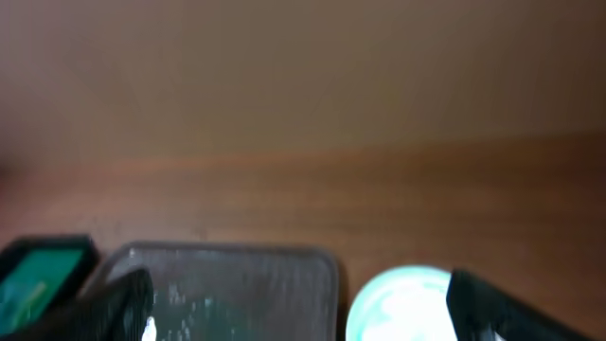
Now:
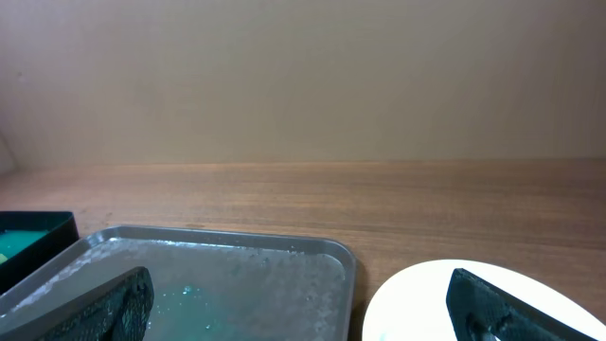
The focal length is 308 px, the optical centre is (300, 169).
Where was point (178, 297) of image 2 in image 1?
[204, 306]
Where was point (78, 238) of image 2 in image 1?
[101, 256]
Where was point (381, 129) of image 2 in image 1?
[355, 122]
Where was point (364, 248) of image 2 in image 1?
[344, 249]
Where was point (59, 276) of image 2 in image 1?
hidden
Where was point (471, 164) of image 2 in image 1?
[434, 148]
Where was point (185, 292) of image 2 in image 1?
[208, 300]
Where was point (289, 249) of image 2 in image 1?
[284, 255]
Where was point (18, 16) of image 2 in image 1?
out of view
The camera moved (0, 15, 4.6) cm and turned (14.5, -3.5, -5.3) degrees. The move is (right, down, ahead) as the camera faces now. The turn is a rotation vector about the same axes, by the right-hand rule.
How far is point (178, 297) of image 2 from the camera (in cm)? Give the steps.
Match in image 1: (204, 306)
Lens distortion: small
Corrected for the turn = (204, 306) rotated by (-14.5, 3.5, 5.3) degrees = (193, 399)
Disparity in y = 399 - 297 = 102 px
Pixels from centre = 399 - 169 = 230 px
Depth = (focal length × move down - pixels from centre × move ahead) / disparity = (308 × 15 - 230 × 4.6) / 102 = (4620 - 1058) / 102 = 3562 / 102 = 34.9 cm
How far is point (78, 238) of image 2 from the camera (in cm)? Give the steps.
Match in image 1: (101, 256)
Lens distortion: small
Corrected for the turn = (101, 256) rotated by (-14.5, 3.5, 5.3) degrees = (97, 323)
Disparity in y = 323 - 238 = 85 px
Pixels from centre = 323 - 169 = 154 px
Depth = (focal length × move down - pixels from centre × move ahead) / disparity = (308 × 15 - 154 × 4.6) / 85 = (4620 - 708.4) / 85 = 3911.6 / 85 = 46.0 cm
